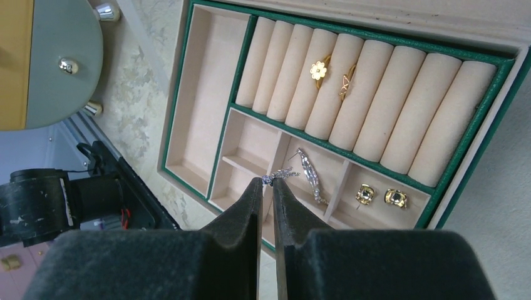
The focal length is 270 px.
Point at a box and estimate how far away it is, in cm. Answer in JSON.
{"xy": [227, 145], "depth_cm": 21.7}
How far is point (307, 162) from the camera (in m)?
0.19
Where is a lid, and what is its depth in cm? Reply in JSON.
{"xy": [496, 19], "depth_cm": 11.3}
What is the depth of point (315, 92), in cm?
16.9
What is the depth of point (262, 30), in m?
0.18
